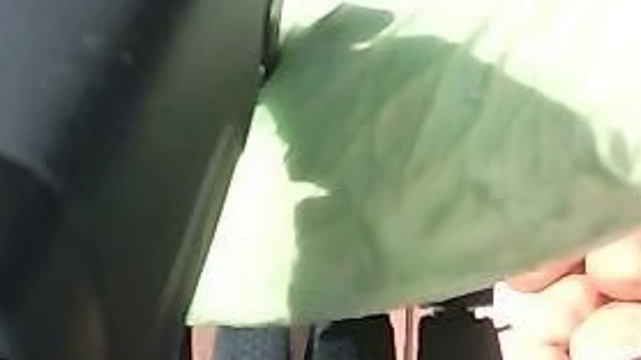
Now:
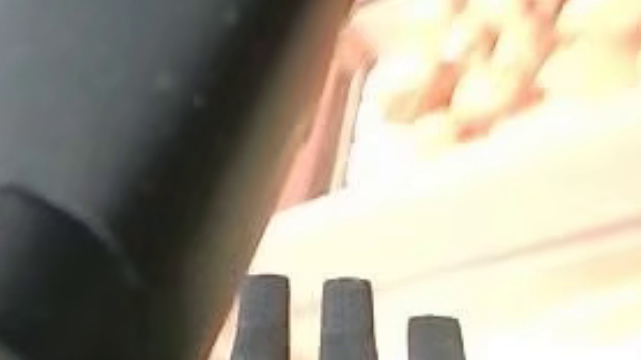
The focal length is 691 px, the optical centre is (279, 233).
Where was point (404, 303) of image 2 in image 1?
out of view
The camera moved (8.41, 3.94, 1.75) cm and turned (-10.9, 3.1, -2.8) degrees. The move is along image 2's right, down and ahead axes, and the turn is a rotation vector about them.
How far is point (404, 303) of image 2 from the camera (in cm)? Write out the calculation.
Match in image 1: out of view, so can't triangulate
Depth by eye ≈ 47.0 cm
